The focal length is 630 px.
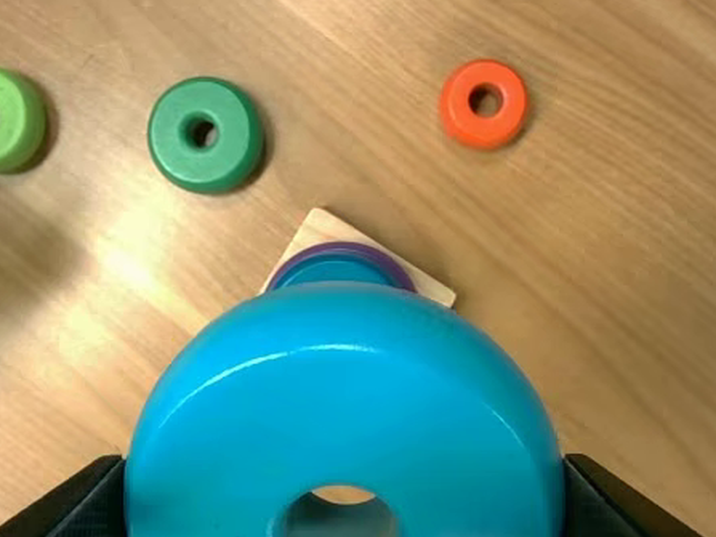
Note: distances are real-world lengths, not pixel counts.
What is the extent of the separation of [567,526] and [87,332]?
29.8cm

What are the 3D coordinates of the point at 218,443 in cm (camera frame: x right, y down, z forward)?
(-1.9, 2.4, 8.4)

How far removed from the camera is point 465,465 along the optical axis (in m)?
0.087

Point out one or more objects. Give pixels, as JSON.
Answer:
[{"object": "light blue ring", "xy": [341, 358]}]

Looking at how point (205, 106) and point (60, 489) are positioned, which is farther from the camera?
point (205, 106)

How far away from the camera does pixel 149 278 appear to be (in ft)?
1.076

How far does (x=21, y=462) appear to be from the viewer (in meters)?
0.334

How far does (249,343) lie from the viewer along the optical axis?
0.276ft

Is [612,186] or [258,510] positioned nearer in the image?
[258,510]

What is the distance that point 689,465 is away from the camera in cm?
33.0

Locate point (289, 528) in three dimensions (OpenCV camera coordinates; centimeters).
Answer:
(-1.0, 3.9, 9.4)

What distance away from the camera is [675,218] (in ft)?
1.057

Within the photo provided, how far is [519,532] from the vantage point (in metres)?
0.088

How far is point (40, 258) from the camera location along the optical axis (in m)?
0.328

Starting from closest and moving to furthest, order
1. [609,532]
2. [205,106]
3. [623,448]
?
[609,532]
[205,106]
[623,448]

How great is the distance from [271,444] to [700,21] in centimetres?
33.1

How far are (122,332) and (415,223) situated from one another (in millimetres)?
166

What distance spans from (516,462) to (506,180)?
0.253m
